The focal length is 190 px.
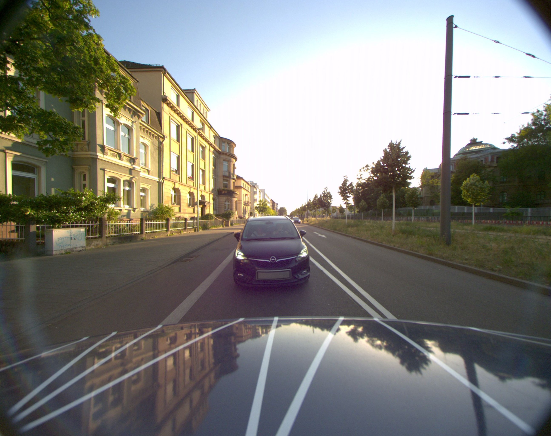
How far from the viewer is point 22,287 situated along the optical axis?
4.57 m

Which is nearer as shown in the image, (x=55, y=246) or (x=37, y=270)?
(x=37, y=270)

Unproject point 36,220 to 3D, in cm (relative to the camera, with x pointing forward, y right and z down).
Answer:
(684, -848, 0)

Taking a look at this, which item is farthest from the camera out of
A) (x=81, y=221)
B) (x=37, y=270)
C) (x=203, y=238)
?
(x=203, y=238)

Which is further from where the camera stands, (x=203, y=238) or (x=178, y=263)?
(x=203, y=238)

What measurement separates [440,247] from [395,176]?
532cm

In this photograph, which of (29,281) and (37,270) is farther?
(37,270)

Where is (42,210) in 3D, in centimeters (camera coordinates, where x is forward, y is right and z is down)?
(696, -843, -34)

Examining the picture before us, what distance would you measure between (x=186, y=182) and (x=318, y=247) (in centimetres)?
2062

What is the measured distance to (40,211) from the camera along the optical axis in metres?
7.15

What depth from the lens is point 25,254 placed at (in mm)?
6632

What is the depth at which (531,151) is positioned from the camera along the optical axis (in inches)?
1676

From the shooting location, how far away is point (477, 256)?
6568mm

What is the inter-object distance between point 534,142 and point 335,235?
61469 mm

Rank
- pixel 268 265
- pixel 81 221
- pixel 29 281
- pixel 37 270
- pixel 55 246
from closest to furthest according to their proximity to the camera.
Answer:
pixel 268 265 → pixel 29 281 → pixel 37 270 → pixel 55 246 → pixel 81 221

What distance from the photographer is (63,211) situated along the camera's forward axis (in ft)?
25.1

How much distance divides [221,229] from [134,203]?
35.7ft

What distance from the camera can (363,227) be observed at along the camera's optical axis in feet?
59.2

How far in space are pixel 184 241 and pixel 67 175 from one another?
24.1ft

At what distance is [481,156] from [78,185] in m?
90.5

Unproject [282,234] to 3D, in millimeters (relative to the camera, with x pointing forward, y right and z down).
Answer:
(6415, 183, 463)

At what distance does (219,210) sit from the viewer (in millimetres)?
35778

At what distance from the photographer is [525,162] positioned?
44024 millimetres
